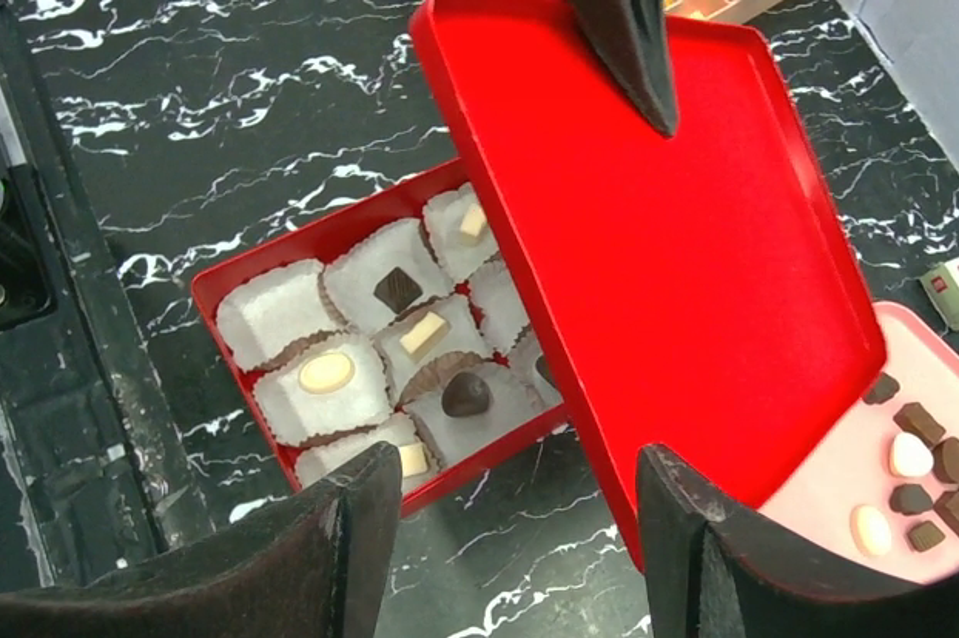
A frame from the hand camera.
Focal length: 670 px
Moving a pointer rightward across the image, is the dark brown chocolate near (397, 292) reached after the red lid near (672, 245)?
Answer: no
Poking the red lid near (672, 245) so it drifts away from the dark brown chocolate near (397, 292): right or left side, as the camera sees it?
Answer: left
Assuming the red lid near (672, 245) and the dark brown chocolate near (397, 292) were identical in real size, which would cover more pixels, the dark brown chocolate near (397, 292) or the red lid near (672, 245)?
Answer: the red lid
